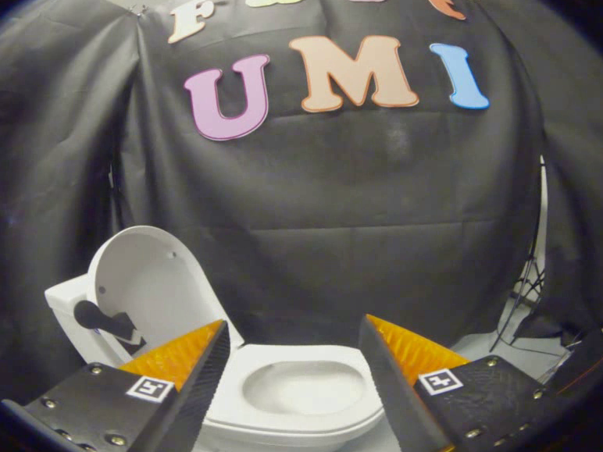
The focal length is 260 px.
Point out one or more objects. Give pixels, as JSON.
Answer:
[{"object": "tank", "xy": [66, 314]}, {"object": "dark flush handle", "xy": [104, 321]}, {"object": "seat ring", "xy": [257, 423]}, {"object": "white toilet", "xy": [288, 404]}, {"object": "thin tripod stand", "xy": [526, 286]}]

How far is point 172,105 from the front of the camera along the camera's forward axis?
30.16 inches

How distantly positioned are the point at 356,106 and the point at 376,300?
26.87 inches

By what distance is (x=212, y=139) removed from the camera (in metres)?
0.771

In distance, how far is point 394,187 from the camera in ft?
2.288

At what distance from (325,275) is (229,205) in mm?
390

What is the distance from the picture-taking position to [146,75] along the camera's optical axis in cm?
72.1

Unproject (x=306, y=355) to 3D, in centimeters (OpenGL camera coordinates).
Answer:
(1.3, -33.4, -50.8)

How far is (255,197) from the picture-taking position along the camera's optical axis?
77.0cm

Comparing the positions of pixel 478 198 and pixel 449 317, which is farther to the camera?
pixel 449 317

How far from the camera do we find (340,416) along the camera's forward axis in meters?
0.327

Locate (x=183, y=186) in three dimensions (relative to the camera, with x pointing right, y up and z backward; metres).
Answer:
(-0.406, 0.158, -0.806)

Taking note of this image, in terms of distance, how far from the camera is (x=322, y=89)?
0.669 metres

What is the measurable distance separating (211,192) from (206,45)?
26.67 inches

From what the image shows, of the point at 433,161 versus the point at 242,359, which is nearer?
the point at 242,359

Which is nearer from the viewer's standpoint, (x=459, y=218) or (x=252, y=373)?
(x=252, y=373)

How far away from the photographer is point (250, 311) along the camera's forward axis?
0.841 metres

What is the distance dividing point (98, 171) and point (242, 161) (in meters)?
0.496
